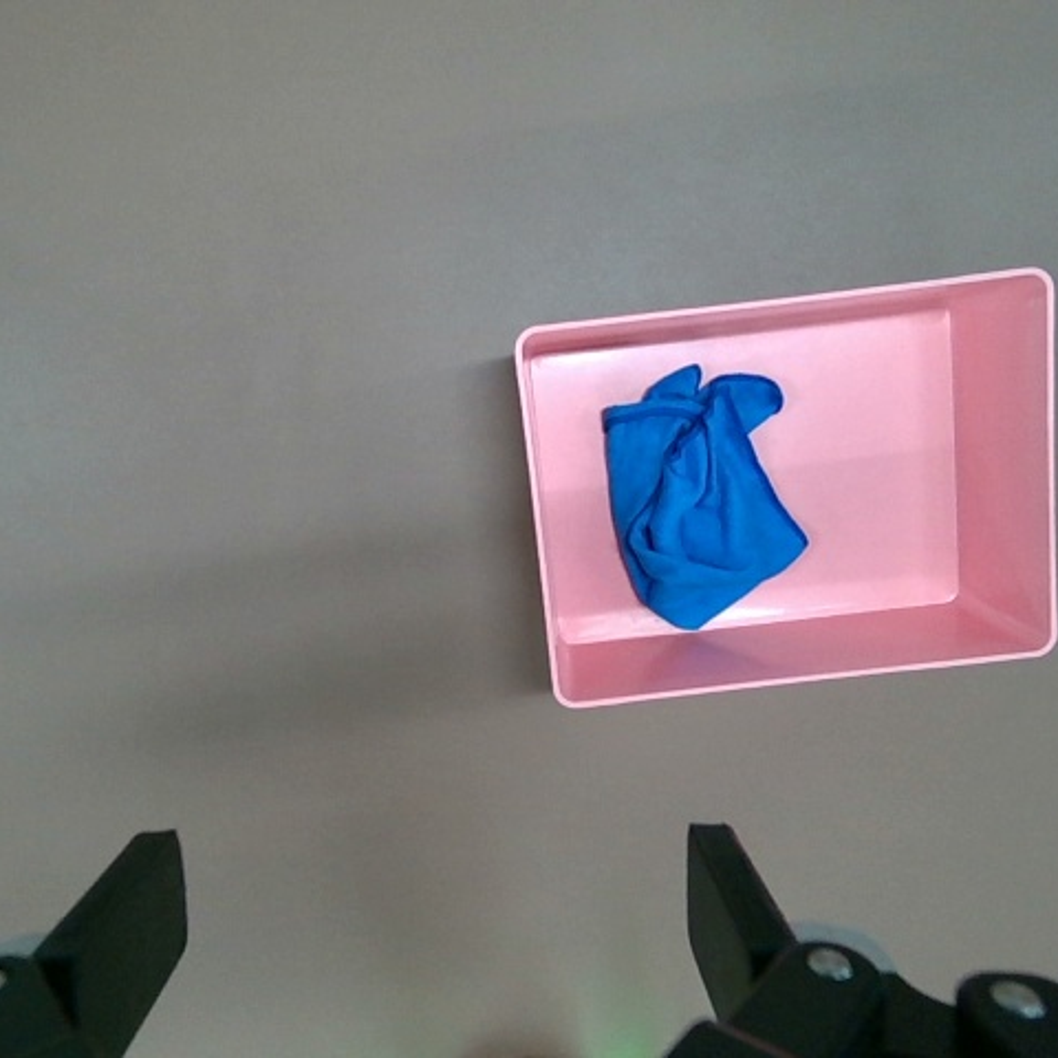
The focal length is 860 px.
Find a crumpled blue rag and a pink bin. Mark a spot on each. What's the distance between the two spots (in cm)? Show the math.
Crumpled blue rag: pixel (697, 497), depth ≈ 59.3 cm
Pink bin: pixel (1017, 472), depth ≈ 55.0 cm
Difference in the image plane ≈ 19.9 cm
Depth difference = 59.3 - 55.0 = 4.3 cm
Straight-line distance = √(difference in the image plane² + depth difference²) = √(19.9² + 4.3²) = 20.4 cm
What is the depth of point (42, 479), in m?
0.631
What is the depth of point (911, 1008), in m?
0.104
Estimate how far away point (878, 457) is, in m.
0.615
